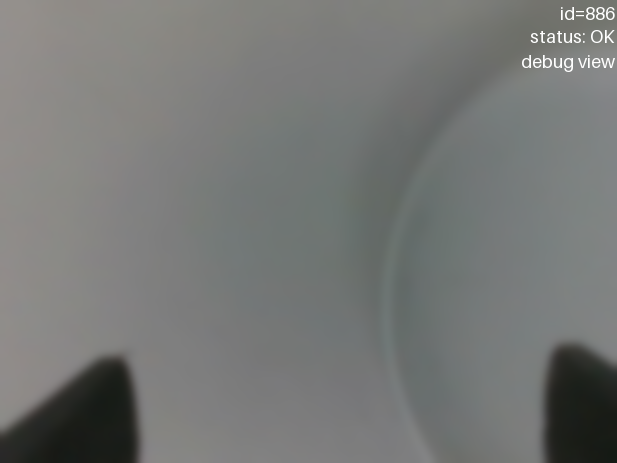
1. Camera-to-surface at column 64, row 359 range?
Depth: 238 millimetres.
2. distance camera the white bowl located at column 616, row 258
It's about 256 millimetres away.
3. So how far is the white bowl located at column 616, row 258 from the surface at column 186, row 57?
The distance is about 177 millimetres.
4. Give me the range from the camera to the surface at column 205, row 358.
The camera is 243 millimetres from the surface at column 205, row 358.
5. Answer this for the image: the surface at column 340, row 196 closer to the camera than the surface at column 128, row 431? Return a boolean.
false
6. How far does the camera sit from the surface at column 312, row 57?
246 millimetres or so.
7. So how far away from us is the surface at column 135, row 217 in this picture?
Maybe 240 millimetres.
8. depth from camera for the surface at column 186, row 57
The surface at column 186, row 57 sits about 241 millimetres away.
